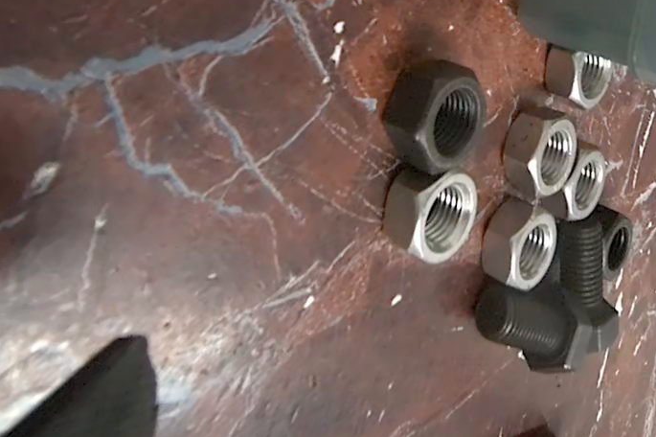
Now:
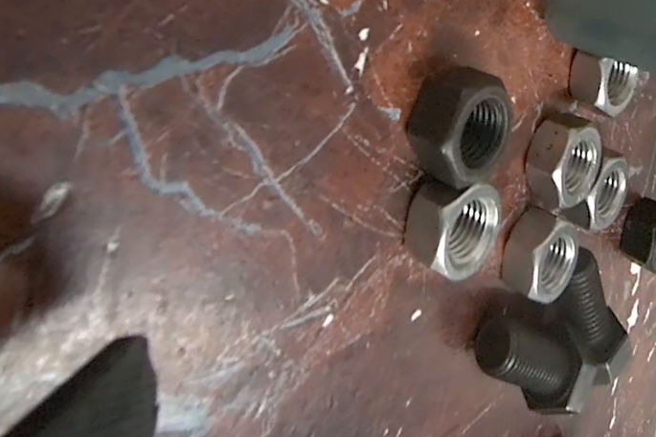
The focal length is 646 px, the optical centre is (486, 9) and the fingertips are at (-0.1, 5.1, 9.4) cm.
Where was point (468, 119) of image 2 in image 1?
[441, 107]
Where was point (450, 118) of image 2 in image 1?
[423, 107]
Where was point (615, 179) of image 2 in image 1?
[592, 170]
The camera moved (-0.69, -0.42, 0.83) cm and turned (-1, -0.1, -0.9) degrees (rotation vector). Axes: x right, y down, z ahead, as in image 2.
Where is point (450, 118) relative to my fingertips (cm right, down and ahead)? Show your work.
In image 1: (423, 107)
Lens distortion: small
Corrected for the turn = (423, 107) rotated by (1, 0.1, 0.9) degrees = (423, 94)
Shift in x = 423 - 450 = -27 px
Pixels from centre = 423 - 486 = -63 px
Depth = (focal length * move right - pixels from centre * move ahead) / shift = (646 * (-0.69) - (-63) * 0.83) / (-27) = (-445.74 - (-52.29)) / (-27) = -393.45 / (-27) = 14.6 cm
Right of the camera ≈ -0.8 cm
Down from the camera ≈ 2.3 cm
Offset = (right, down, depth) - fingertips = (-0.8, 2.3, 14.6) - (-0.1, 5.1, 9.4) = (-0.7, -2.8, 5.2) cm
Between the fingers? no
